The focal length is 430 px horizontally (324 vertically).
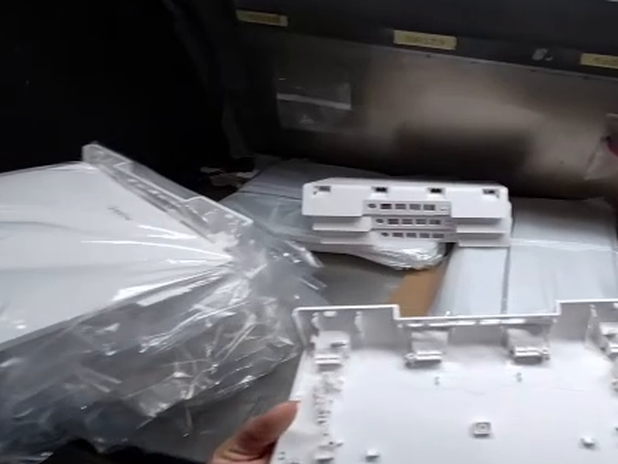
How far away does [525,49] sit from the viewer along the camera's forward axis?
0.473 m

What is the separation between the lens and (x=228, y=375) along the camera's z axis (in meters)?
0.418

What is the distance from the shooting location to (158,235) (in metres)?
0.378

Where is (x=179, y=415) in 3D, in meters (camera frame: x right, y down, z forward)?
(-0.097, 0.198, 0.410)

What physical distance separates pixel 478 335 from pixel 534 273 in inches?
8.85

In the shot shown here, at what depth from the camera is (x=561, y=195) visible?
56.3 centimetres

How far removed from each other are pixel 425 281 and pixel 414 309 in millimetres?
48

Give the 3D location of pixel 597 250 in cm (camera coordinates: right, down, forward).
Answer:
(34.1, 2.7, 45.0)

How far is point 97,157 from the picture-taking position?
1.590 ft

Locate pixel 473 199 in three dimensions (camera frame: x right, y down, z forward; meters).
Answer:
(0.178, -0.052, 0.472)

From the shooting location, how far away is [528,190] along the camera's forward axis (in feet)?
1.963

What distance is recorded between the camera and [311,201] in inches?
20.53

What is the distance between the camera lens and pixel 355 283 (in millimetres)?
574

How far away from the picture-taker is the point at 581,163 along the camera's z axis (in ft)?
1.745
